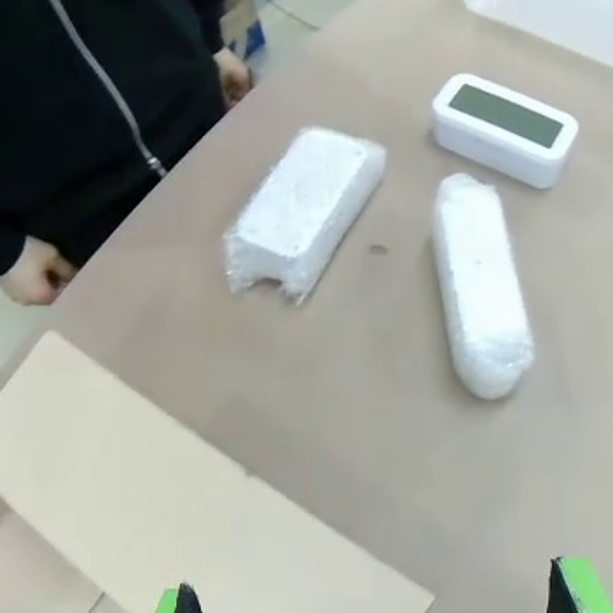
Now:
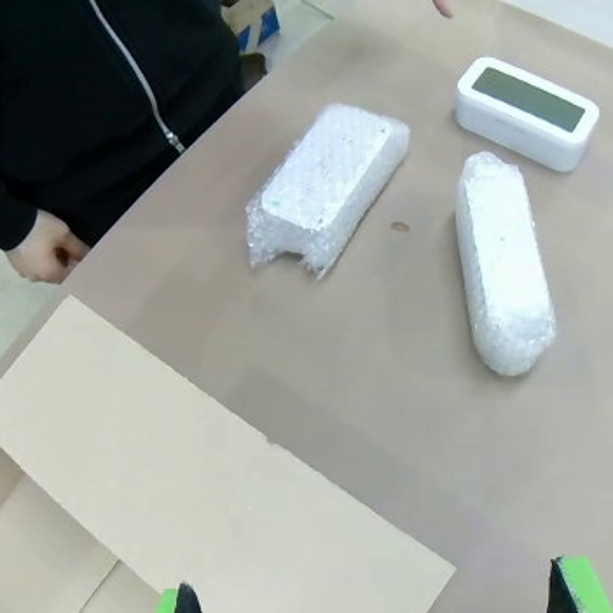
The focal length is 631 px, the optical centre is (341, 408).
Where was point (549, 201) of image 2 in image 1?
[528, 219]
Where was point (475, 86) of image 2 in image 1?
[452, 104]
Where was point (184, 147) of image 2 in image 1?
[165, 173]
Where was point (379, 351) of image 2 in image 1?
[359, 376]
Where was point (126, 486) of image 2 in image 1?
[107, 519]
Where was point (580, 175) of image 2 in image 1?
[560, 191]
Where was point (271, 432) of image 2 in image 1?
[253, 459]
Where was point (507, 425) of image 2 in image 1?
[487, 447]
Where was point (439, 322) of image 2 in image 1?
[418, 345]
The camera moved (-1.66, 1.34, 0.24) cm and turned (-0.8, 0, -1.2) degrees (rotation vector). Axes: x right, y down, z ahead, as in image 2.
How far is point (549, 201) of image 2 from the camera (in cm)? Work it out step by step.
Same point in image 1: (528, 219)
Lens distortion: too large to triangulate
Depth ≈ 55.5 cm
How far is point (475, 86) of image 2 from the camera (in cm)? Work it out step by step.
Same point in image 1: (452, 104)
Lens distortion: too large to triangulate
Depth ≈ 54.7 cm
